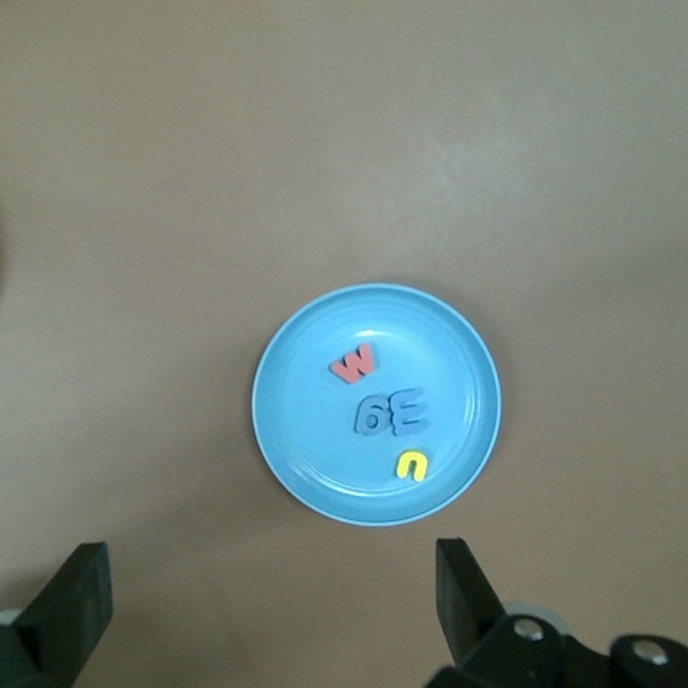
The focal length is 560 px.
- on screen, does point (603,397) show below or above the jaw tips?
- In the 2D image, point (603,397) is above the jaw tips.
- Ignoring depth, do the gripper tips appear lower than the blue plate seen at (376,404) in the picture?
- Yes.
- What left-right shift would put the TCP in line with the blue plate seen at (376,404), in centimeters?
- Roughly 7 centimeters right.
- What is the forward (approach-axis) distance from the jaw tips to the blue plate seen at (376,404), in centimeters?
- I'd say 30 centimeters.
